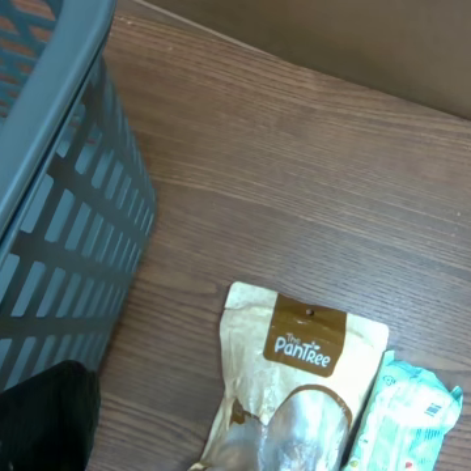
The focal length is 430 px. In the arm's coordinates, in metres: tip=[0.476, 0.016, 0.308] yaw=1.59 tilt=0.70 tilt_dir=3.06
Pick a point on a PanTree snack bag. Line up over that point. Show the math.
PanTree snack bag: at (302, 348)
Going straight down, the gripper lands at: (266, 353)
Error right in the image ≈ 0.030 m
Error up in the image ≈ 0.004 m
Image right, in the arm's axes = (cos(yaw), sin(yaw)) = (cos(1.59), sin(1.59)) = (-0.019, 1.000)
Image up, in the arm's axes = (-sin(yaw), cos(yaw)) = (-1.000, -0.019)
Move = error right × image right + error up × image up = 0.030 × (-0.019, 1.000) + 0.004 × (-1.000, -0.019) = (-0.005, 0.030) m
New position = tip + move = (0.476, 0.016) + (-0.005, 0.030) = (0.471, 0.046) m
Distance to move = √((-0.005)² + 0.030²) = 0.030 m
Lined up before moving (within 0.02 m)? 0.030 ≥ 0.02, so no
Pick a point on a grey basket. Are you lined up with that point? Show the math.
Grey basket: at (17, 196)
Going straight down, the gripper lands at: (266, 353)
Error right in the image ≈ -0.095 m
Error up in the image ≈ 0.058 m
Image right, in the arm's axes = (cos(yaw), sin(yaw)) = (cos(1.59), sin(1.59)) = (-0.019, 1.000)
Image up, in the arm's axes = (-sin(yaw), cos(yaw)) = (-1.000, -0.019)
Move = error right × image right + error up × image up = -0.095 × (-0.019, 1.000) + 0.058 × (-1.000, -0.019) = (-0.056, -0.096) m
New position = tip + move = (0.476, 0.016) + (-0.056, -0.096) = (0.420, -0.080) m
Distance to move = √((-0.056)² + (-0.096)²) = 0.111 m
Lined up (within 0.02 m)? 0.111 ≥ 0.02, so no
